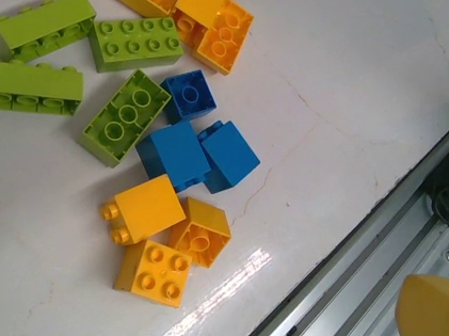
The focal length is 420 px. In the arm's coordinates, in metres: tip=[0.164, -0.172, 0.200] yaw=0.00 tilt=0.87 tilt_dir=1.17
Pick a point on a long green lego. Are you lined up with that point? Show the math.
Long green lego: at (116, 129)
Spot straight below the gripper: (60, 291)
Error right in the image ≈ 0.026 m
Error up in the image ≈ 0.102 m
Image right, in the arm's axes = (cos(yaw), sin(yaw)) = (cos(0.00), sin(0.00)) = (1.000, 0.000)
Image up, in the arm's axes = (-sin(yaw), cos(yaw)) = (0.000, 1.000)
Move = error right * image right + error up * image up = 0.026 * (1.000, 0.000) + 0.102 * (0.000, 1.000) = (0.026, 0.102) m
Target = tip + move = (0.164, -0.172) + (0.026, 0.102) = (0.190, -0.070) m
Distance to move = sqrt(0.026^2 + 0.102^2) = 0.105 m
Lined up (within 0.02 m)? 0.105 >= 0.02, so no
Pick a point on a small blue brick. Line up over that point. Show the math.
Small blue brick: at (171, 150)
Spot straight below the gripper: (60, 291)
Error right in the image ≈ 0.060 m
Error up in the image ≈ 0.087 m
Image right, in the arm's axes = (cos(yaw), sin(yaw)) = (cos(0.00), sin(0.00)) = (1.000, 0.000)
Image up, in the arm's axes = (-sin(yaw), cos(yaw)) = (0.000, 1.000)
Move = error right * image right + error up * image up = 0.060 * (1.000, 0.000) + 0.087 * (0.000, 1.000) = (0.060, 0.087) m
Target = tip + move = (0.164, -0.172) + (0.060, 0.087) = (0.224, -0.085) m
Distance to move = sqrt(0.060^2 + 0.087^2) = 0.106 m
Lined up already (within 0.02 m)? 0.106 >= 0.02, so no
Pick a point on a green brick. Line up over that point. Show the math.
Green brick: at (37, 31)
Spot straight below the gripper: (60, 291)
Error right in the image ≈ -0.031 m
Error up in the image ≈ 0.154 m
Image right, in the arm's axes = (cos(yaw), sin(yaw)) = (cos(0.00), sin(0.00)) = (1.000, 0.000)
Image up, in the arm's axes = (-sin(yaw), cos(yaw)) = (0.000, 1.000)
Move = error right * image right + error up * image up = -0.031 * (1.000, 0.000) + 0.154 * (0.000, 1.000) = (-0.031, 0.154) m
Target = tip + move = (0.164, -0.172) + (-0.031, 0.154) = (0.133, -0.018) m
Distance to move = sqrt((-0.031)^2 + 0.154^2) = 0.157 m
Lined up already (within 0.02 m)? 0.157 >= 0.02, so no
